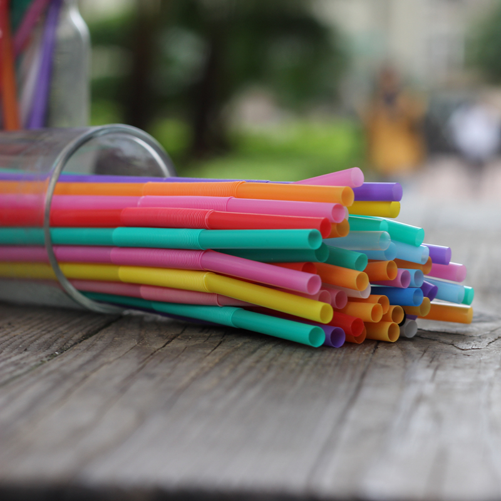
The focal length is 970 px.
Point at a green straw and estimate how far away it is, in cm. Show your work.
Position in the image: (226, 319)
Edges: (85, 292), (324, 335)
Apparent size = √((324 − 85)² + (335 − 292)²) = 243 px
Real size ≈ 8.1 cm
Depth = focal length × real size ÷ apparent size = 970 × 8.1 ÷ 243 = 32.3 cm
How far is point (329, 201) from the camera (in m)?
0.312
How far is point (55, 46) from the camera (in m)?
0.430
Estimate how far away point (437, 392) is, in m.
0.275
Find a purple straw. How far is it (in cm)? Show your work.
Position in the image: (379, 191)
Edges: (353, 192), (401, 191)
Apparent size = √((401 − 353)² + (192 − 191)²) = 48 px
Real size ≈ 1.6 cm
Depth = focal length × real size ÷ apparent size = 970 × 1.6 ÷ 48 = 32.3 cm
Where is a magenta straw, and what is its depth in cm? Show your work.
Position in the image: (157, 294)
Edges: (71, 282), (251, 305)
Apparent size = √((251 − 71)² + (305 − 282)²) = 181 px
Real size ≈ 6.4 cm
Depth = focal length × real size ÷ apparent size = 970 × 6.4 ÷ 181 = 34.3 cm
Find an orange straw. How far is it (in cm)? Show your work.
Position in the image: (450, 313)
Edges: (421, 317), (473, 315)
Apparent size = √((473 − 421)² + (317 − 315)²) = 52 px
Real size ≈ 1.9 cm
Depth = focal length × real size ÷ apparent size = 970 × 1.9 ÷ 52 = 35.4 cm
